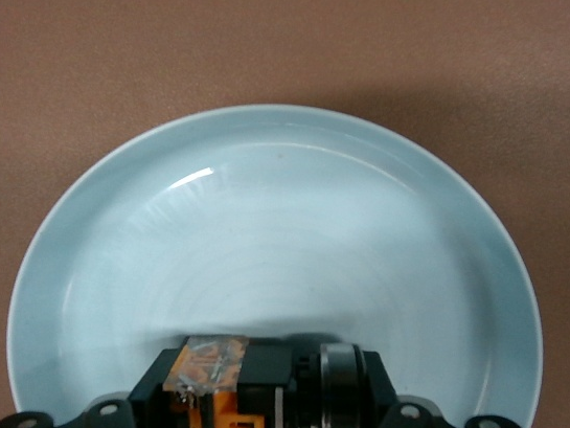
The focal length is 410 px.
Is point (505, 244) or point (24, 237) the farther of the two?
point (24, 237)

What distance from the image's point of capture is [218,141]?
135 millimetres

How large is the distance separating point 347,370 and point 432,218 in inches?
2.33

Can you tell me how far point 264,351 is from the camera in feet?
0.469

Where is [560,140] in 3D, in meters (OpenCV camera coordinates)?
(0.098, -0.026, 0.141)

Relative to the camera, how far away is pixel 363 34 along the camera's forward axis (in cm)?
13.8

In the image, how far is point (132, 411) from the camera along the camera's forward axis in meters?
0.112

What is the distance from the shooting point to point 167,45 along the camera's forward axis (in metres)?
0.142

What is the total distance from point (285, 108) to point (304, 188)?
2.9 centimetres

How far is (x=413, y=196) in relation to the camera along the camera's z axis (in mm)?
138

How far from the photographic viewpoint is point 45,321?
14.4 cm

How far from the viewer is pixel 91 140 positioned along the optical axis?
148 millimetres

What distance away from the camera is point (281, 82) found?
0.466 feet

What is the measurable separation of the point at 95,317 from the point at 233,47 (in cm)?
11.0

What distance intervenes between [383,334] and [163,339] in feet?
0.278

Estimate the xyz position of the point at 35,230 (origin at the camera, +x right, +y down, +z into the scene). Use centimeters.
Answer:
(-9.5, 0.6, 15.5)

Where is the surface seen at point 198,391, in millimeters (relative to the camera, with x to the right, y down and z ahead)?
(-27, 55, 123)

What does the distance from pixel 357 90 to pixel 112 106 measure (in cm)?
8.6

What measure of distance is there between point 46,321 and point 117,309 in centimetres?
2.4
